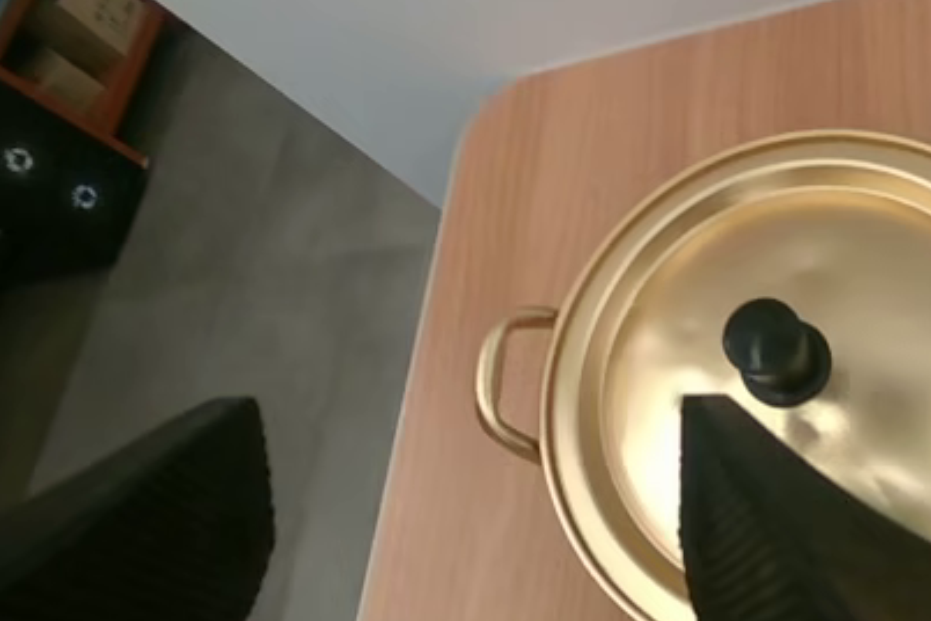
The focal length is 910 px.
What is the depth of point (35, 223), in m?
2.06
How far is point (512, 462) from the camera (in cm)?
38.7
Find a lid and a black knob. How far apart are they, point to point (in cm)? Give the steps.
Lid: at (902, 325), depth ≈ 25.8 cm
Black knob: at (774, 353), depth ≈ 24.7 cm
Offset in the image plane ≈ 4.0 cm
Depth offset = 25.8 − 24.7 = 1.1 cm
Straight-line distance = √(offset in the image plane² + depth offset²) = √(4.0² + 1.1²) = 4.1 cm
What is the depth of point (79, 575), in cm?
7.5
